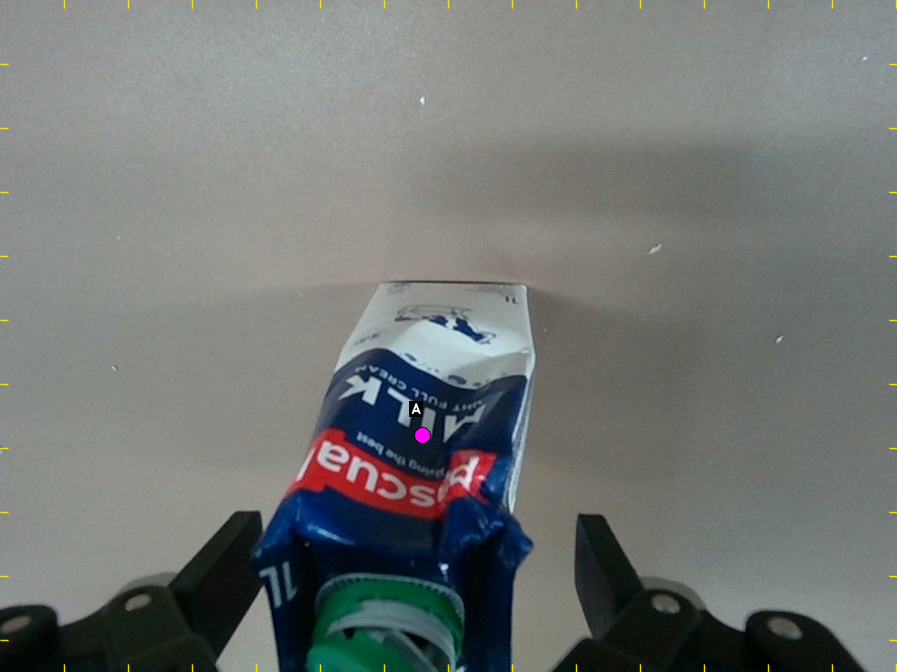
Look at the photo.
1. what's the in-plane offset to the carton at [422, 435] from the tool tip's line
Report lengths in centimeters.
right by 0.2 cm; up by 3.9 cm
